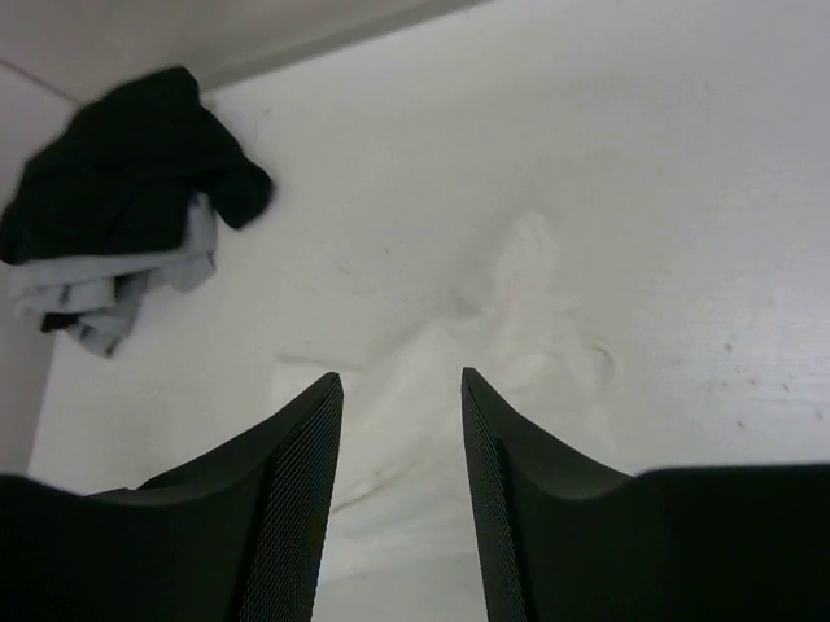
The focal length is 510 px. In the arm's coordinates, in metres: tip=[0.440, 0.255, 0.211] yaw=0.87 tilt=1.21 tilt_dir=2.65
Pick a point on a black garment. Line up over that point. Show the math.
Black garment: pixel (108, 191)
Going straight down, the gripper lands at: (562, 422)
Gap right in the image: about -0.375 m
Gap up in the image: about 0.226 m
Image right, in the arm's axes = (cos(yaw), sin(yaw)) = (cos(0.87), sin(0.87)) = (0.645, 0.764)
Image up, in the arm's axes = (-sin(yaw), cos(yaw)) = (-0.764, 0.645)
Move = gap right * image right + gap up * image up = -0.375 * (0.645, 0.764) + 0.226 * (-0.764, 0.645) = (-0.415, -0.141) m
Target = tip + move = (0.440, 0.255) + (-0.415, -0.141) = (0.025, 0.114) m
Distance to move = sqrt((-0.415)^2 + (-0.141)^2) = 0.438 m
Already lined up (within 0.02 m)? 0.438 >= 0.02, so no
